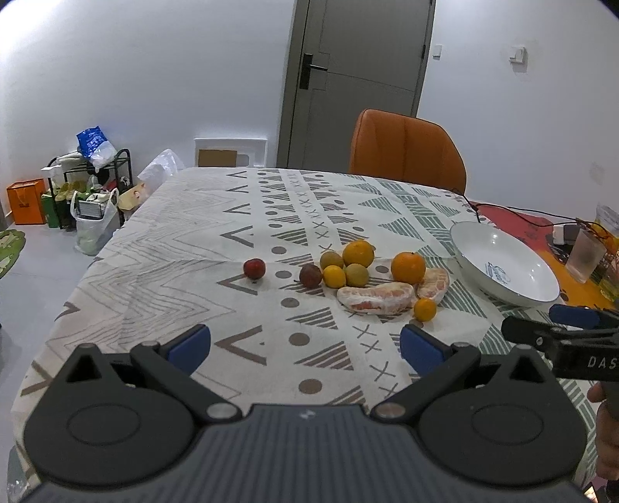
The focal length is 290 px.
I need to know which of pixel (159, 216) and pixel (144, 113) is farther from the camera. Use a full sentence.
Answer: Comparing pixel (144, 113) and pixel (159, 216), the more distant object is pixel (144, 113).
When you look at this photo, can you tell me which of the two, pixel (527, 216) or pixel (174, 320), is positioned farther away from the camera that took it? Use a full sentence.
Answer: Looking at pixel (527, 216) and pixel (174, 320), the one further back is pixel (527, 216).
distance camera pixel (79, 121)
Use a full sentence.
Answer: Measured from the camera, pixel (79, 121) is 133.3 cm away.
Give the depth of pixel (543, 255) relative to the camera. Use a full sentence.
Answer: Pixel (543, 255) is at a depth of 49.8 cm.
How far is pixel (174, 320) away from pixel (527, 216)? Use a full sentence.
Answer: From pixel (174, 320) to pixel (527, 216) it is 95.9 cm.
Give me the range from the camera to pixel (271, 237). Use a full sentence.
Answer: In this image, the depth of pixel (271, 237) is roughly 37.4 cm.
